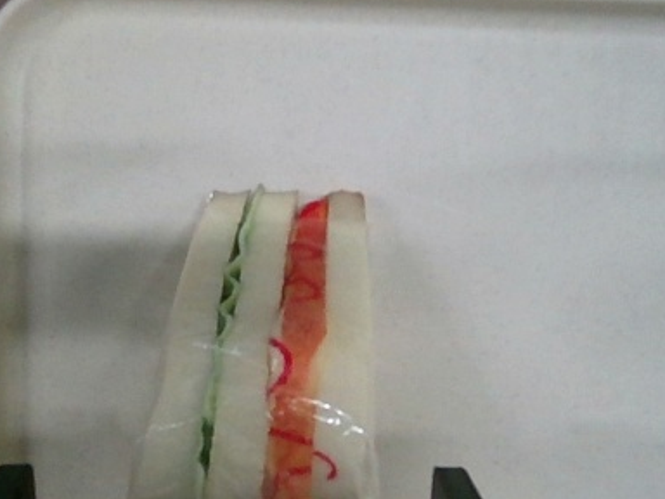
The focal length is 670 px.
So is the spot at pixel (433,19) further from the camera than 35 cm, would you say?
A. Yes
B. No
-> B
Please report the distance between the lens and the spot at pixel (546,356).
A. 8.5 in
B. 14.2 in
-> A
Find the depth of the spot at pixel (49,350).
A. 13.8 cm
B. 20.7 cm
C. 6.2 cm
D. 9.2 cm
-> B
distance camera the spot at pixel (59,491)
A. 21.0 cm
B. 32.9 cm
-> A
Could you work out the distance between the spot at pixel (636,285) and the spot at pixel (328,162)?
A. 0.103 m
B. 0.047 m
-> A
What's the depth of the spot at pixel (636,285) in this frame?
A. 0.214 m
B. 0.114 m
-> A
